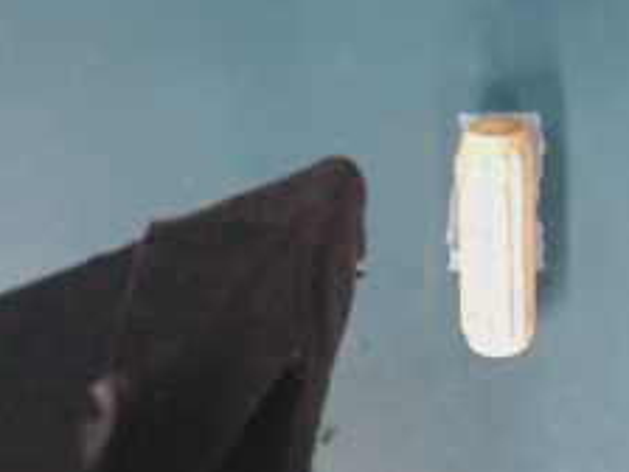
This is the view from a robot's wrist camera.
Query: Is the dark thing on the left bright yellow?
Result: No, it's dark brown or black.
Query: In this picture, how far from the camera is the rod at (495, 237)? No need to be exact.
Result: 183mm
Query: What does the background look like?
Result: It's a plain, smooth blue-grey surface.
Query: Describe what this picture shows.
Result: A short, pale, peg-like object with a brownish end is on the right, and a large dark pointed shape, probably part of the gripper, comes in from the left.
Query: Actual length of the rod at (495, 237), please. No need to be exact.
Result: 25mm
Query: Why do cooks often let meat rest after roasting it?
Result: Resting helps the meat hold on to its juices when it's cut.
